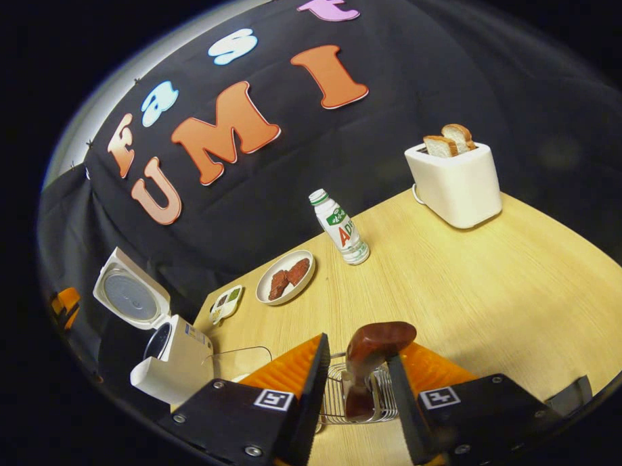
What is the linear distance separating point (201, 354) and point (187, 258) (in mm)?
711

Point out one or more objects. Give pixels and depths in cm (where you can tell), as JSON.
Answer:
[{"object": "wooden spoon", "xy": [371, 352], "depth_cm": 10.1}, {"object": "wire chopstick holder", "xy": [352, 399]}, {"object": "cooker", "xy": [173, 358]}]

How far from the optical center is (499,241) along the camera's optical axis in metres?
0.269

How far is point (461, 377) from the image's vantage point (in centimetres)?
6.2

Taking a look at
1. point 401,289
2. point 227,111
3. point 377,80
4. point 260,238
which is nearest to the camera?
point 401,289

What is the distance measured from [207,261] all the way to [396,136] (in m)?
1.014

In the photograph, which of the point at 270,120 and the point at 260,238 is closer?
the point at 270,120

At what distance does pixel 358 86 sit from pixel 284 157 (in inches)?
14.31

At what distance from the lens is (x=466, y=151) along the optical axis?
10.92 inches

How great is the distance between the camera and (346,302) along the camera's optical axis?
1.284 feet

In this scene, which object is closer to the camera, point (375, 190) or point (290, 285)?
point (290, 285)

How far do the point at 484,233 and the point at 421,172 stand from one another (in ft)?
0.630

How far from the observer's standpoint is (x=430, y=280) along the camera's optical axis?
311 millimetres

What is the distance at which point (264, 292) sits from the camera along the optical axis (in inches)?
23.54

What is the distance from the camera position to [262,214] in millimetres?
811

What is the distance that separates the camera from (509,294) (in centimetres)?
18.8

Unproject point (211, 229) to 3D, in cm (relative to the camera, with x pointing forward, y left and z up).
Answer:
(87.2, 43.6, 2.0)

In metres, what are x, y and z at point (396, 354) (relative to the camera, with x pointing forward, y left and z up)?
(0.100, -0.046, -0.081)
